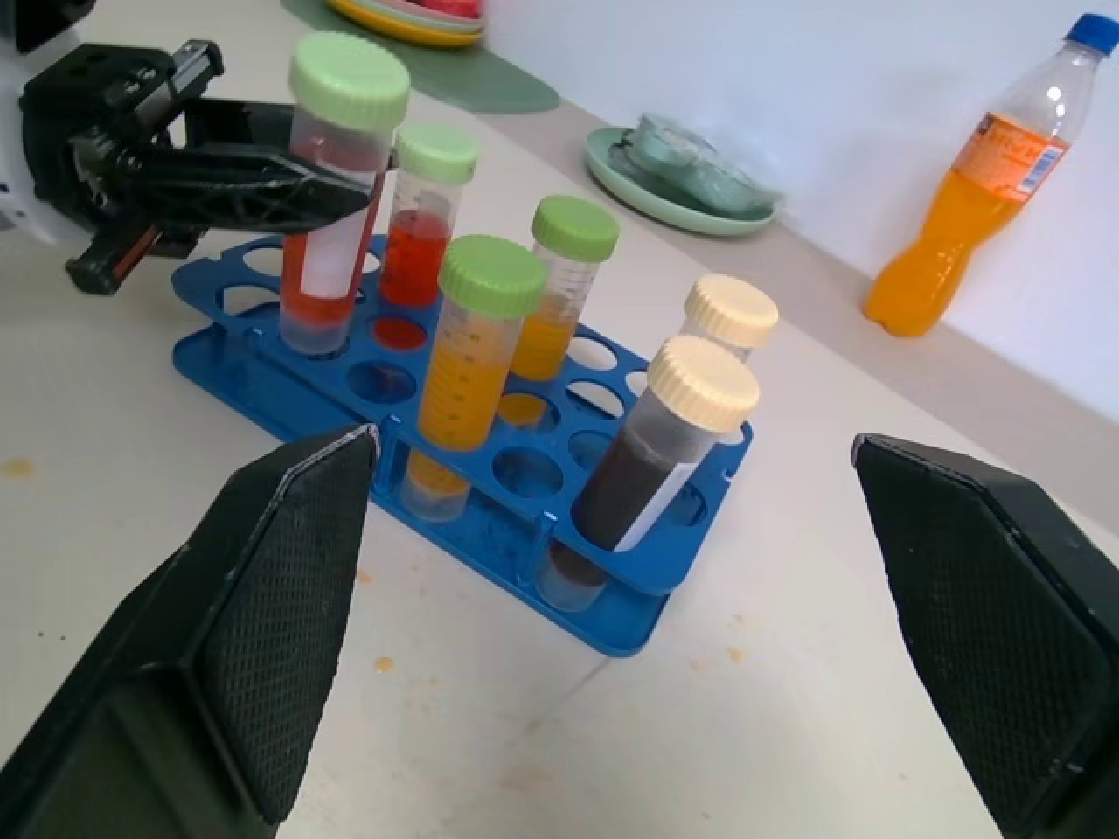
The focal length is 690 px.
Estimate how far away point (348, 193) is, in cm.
22.1
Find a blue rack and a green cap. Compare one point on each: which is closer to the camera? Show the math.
Blue rack: pixel (527, 476), depth ~ 27.4 cm
Green cap: pixel (352, 83), depth ~ 20.1 cm
Comparison: 20.1 < 27.4
Closer: green cap
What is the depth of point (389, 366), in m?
0.290
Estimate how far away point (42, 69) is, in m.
0.213
